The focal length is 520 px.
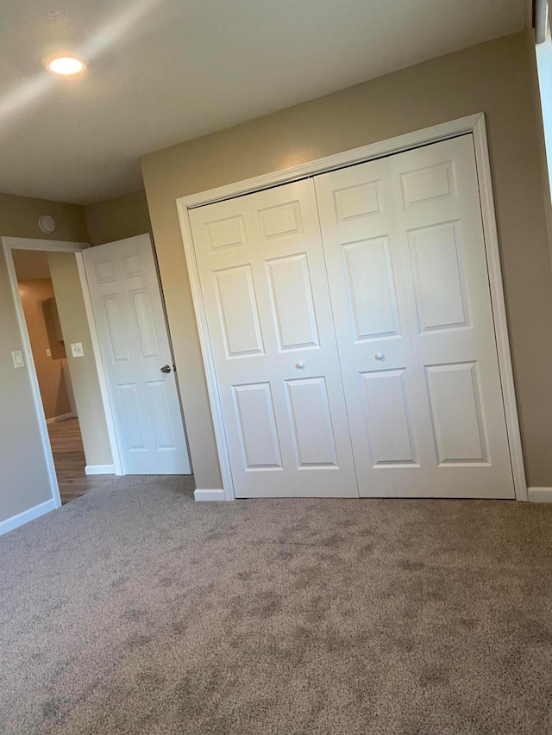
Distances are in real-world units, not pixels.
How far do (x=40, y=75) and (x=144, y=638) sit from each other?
7.79 feet

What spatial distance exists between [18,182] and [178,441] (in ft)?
7.45

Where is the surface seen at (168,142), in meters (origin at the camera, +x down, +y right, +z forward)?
(-1.41, -0.67, 3.26)

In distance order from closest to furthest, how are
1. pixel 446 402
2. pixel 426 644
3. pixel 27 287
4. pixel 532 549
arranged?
pixel 426 644
pixel 532 549
pixel 446 402
pixel 27 287

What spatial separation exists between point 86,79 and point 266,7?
88 cm

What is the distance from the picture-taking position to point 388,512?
9.64ft

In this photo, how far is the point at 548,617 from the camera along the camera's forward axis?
182 centimetres

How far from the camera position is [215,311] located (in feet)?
11.1

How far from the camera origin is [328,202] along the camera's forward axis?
3018 millimetres

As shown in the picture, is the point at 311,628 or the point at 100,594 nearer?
the point at 311,628

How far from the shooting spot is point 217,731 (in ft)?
5.05

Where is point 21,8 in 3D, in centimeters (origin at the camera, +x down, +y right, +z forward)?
(-123, -87, 178)

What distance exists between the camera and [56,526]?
3.55 m

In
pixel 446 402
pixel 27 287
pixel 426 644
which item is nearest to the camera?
pixel 426 644

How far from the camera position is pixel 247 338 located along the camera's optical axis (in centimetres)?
335

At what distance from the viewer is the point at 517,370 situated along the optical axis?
2.73m

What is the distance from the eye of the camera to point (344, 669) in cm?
172

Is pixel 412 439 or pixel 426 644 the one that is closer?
pixel 426 644

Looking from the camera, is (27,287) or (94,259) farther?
(27,287)

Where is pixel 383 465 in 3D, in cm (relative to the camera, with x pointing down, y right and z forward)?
(59, 65, 314)

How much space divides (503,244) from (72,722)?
273cm

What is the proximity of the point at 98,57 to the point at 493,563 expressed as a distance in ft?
8.84

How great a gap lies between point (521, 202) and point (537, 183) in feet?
0.36
